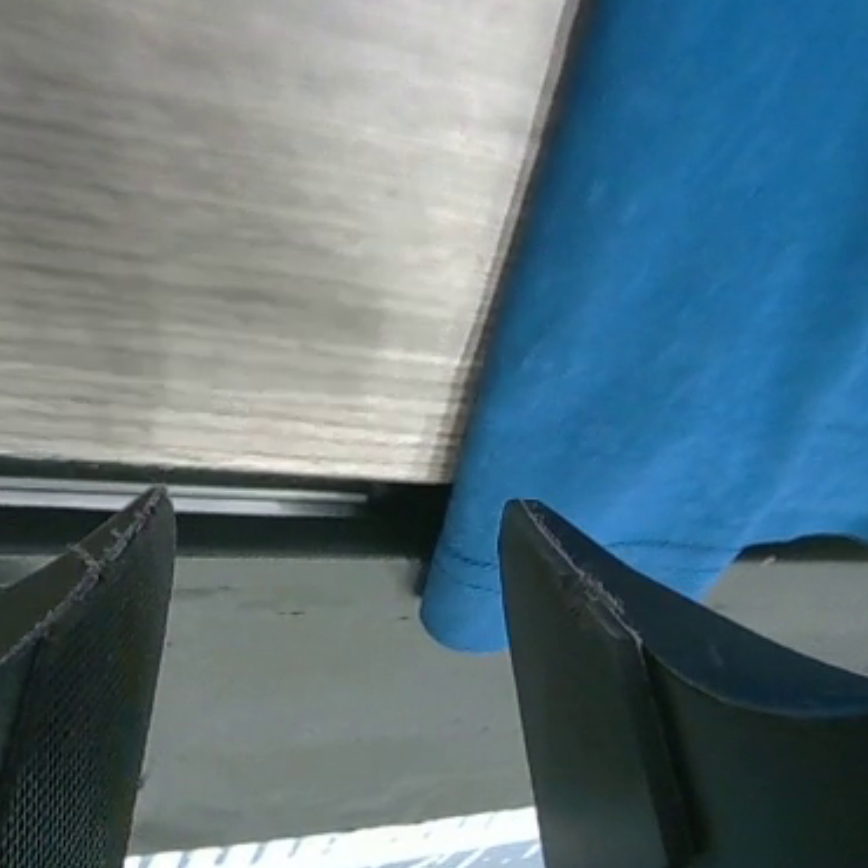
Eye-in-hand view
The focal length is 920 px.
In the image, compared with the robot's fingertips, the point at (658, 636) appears lower.
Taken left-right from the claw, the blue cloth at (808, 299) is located 0.096 metres right.
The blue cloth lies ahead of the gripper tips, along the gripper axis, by 0.056 metres.
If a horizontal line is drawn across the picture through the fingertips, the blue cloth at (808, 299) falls above it.
